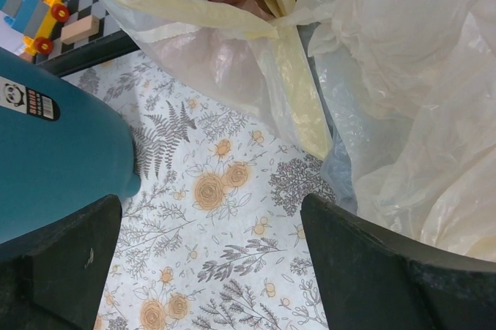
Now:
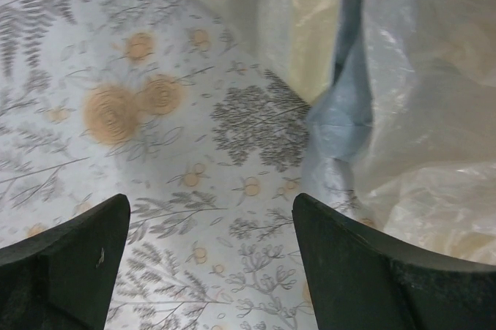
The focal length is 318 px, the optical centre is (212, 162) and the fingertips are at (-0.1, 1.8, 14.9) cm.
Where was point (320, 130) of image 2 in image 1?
[330, 176]
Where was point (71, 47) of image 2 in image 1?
[187, 155]
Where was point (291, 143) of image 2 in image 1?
[328, 195]
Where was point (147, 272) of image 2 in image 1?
[233, 304]
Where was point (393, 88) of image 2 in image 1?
[357, 135]
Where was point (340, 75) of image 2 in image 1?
[333, 137]
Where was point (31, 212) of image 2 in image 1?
[164, 259]
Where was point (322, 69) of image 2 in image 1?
[323, 136]
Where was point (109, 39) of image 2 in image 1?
[207, 146]
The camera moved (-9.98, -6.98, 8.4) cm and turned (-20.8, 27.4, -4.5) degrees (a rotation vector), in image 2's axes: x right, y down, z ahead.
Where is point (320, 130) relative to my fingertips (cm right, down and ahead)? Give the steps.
Match in image 1: (330, 176)
Lens distortion: small
Corrected for the turn = (330, 176) rotated by (20.8, -27.4, 4.5) degrees = (176, 61)
Disparity in x = 176 - 320 = -144 px
Pixels from centre = 176 - 212 = -36 px
Depth = (focal length * move right - pixels from centre * move ahead) / disparity = (318 * (-9.98) - (-36) * 8.4) / (-144) = (-3173.64 - (-302.4)) / (-144) = -2871.24 / (-144) = 19.9 cm
Right of the camera = (x - centre x) * depth / focal length = (320 - 212) * 19.9 / 318 = 6.8 cm
Down from the camera = (y - centre y) * depth / focal length = (130 - 162) * 19.9 / 318 = -2.0 cm
Offset = (right, down, depth) - fingertips = (6.8, -2.0, 19.9) - (-0.1, 1.8, 14.9) = (6.9, -3.8, 5.0) cm
Between the fingers? no
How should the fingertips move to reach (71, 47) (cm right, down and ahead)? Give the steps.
Match in image 1: (187, 155)
Lens distortion: small
Corrected for the turn = (187, 155) rotated by (20.8, -27.4, 4.5) degrees = (8, 8)
Disparity in x = 8 - 71 = -63 px
Pixels from centre = 8 - 212 = -204 px
Depth = (focal length * move right - pixels from centre * move ahead) / disparity = (318 * (-9.98) - (-204) * 8.4) / (-63) = (-3173.64 - (-1713.6)) / (-63) = -1460.04 / (-63) = 23.2 cm
Right of the camera ≈ -10.4 cm
Down from the camera ≈ -8.5 cm
Offset = (right, down, depth) - fingertips = (-10.4, -8.5, 23.2) - (-0.1, 1.8, 14.9) = (-10.3, -10.3, 8.3) cm
Between the fingers? no
